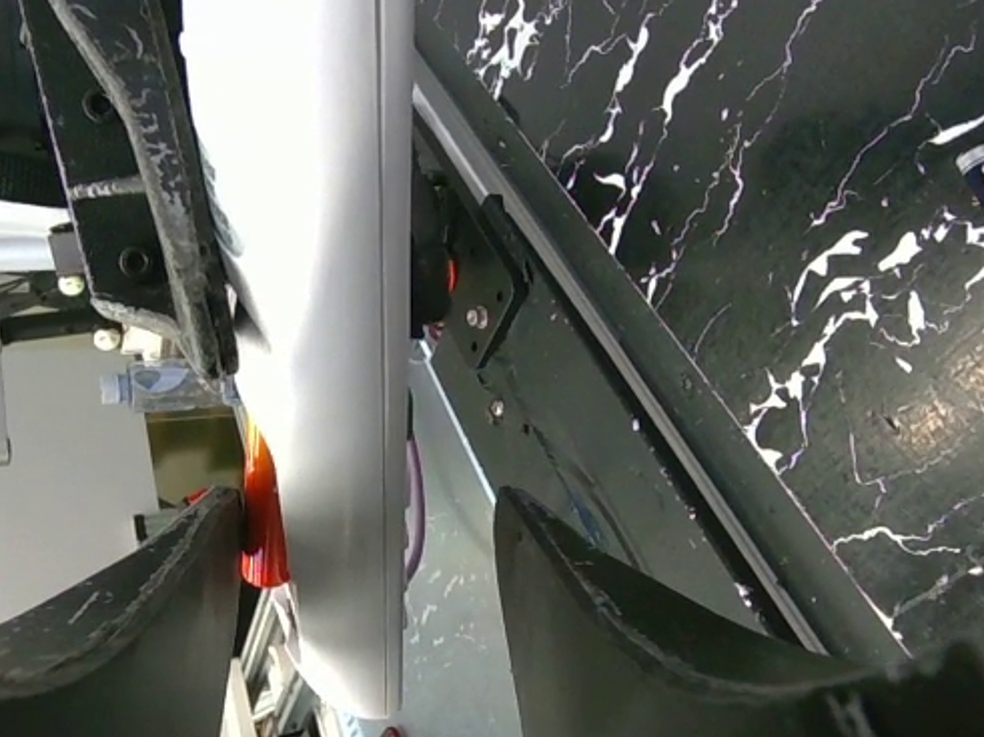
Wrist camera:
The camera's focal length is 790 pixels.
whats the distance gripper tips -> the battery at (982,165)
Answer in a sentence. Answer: From the end effector fingertips to the battery at (982,165) it is 20.4 centimetres.
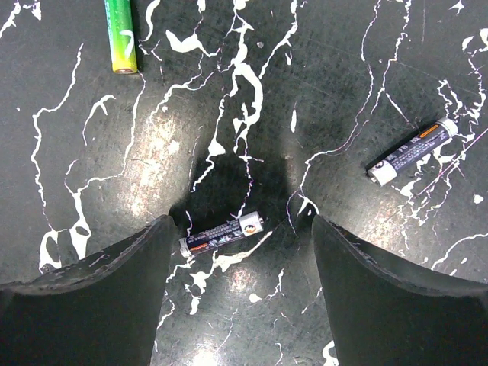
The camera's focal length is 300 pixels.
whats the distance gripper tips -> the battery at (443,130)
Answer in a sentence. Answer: From the end effector fingertips to the battery at (443,130) it is 10.2 centimetres.
